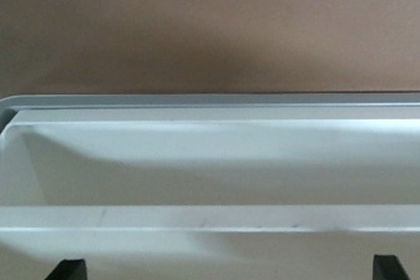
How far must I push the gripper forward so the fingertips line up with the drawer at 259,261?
1.3 centimetres
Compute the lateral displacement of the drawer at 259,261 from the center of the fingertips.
right: 0.9 centimetres
